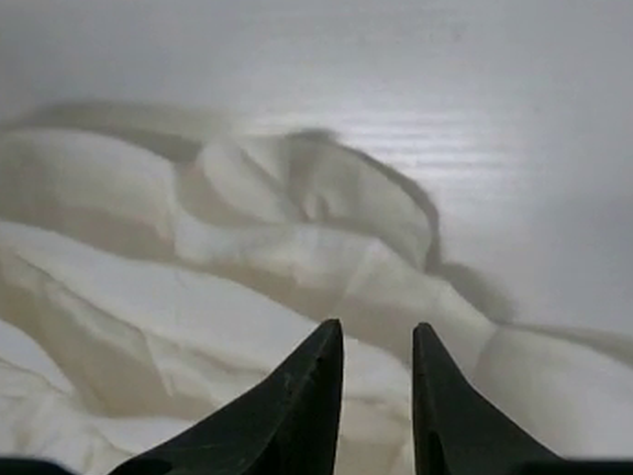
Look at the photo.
- the point at (566,433) depth: 0.279 m
- sensor-to-point at (213,299) distance: 0.289 m
- Distance (the point at (566,433), the point at (461,118)): 0.133 m
- the point at (551,345) camera distance: 0.276 m
- the point at (375,248) observed depth: 0.298 m
- far object the point at (516,109) vs the point at (211,2): The point at (211,2)
- camera-to-point at (461,118) distance: 0.276 m
